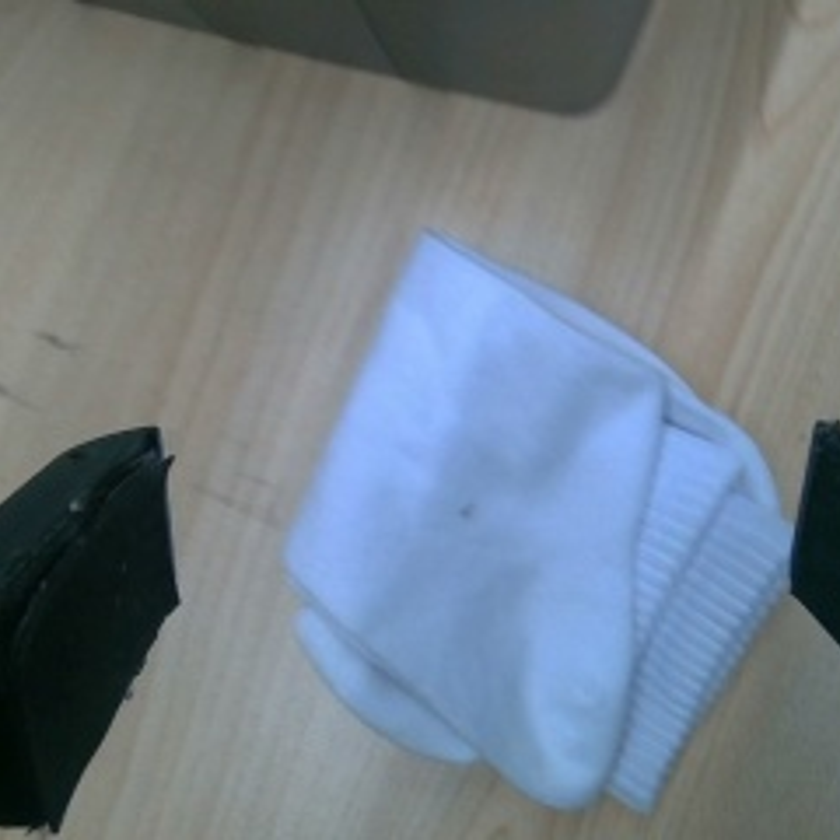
To grasp the white cloth, what opening width is needed? Tell me briefly. The width across the white cloth works out to 105 millimetres.
From where this photo was taken, how far away is the white cloth? Tell me briefly. Measured from the camera, the white cloth is 171 millimetres away.
